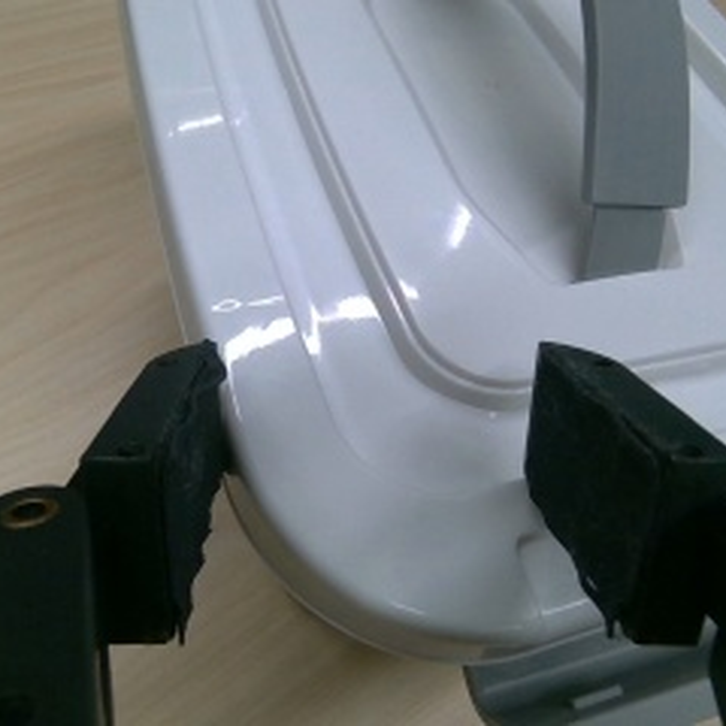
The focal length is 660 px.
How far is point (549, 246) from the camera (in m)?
0.176
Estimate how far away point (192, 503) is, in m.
0.085
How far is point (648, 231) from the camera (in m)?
0.168
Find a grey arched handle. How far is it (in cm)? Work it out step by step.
Location: (633, 28)
Opposite edges: (586, 139), (689, 138)
Apparent size = sqrt((689 - 586)**2 + (139 - 138)**2) = 103 px
Real size ~ 2.7 cm
Depth = focal length * real size / apparent size = 660 * 2.7 / 103 = 17.3 cm
